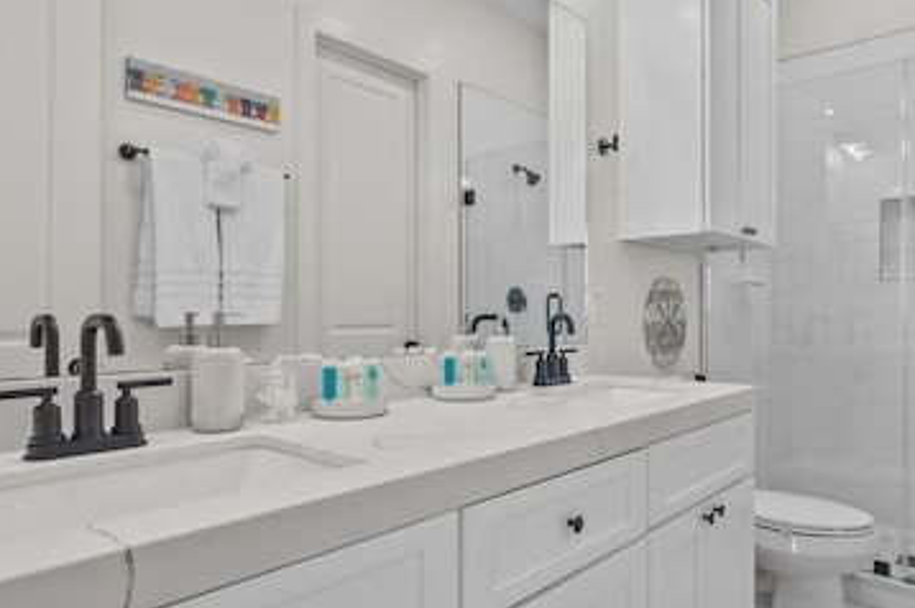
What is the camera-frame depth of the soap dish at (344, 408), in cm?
128.2
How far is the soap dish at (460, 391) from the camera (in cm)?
155.6
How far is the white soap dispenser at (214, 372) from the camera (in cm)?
109.8
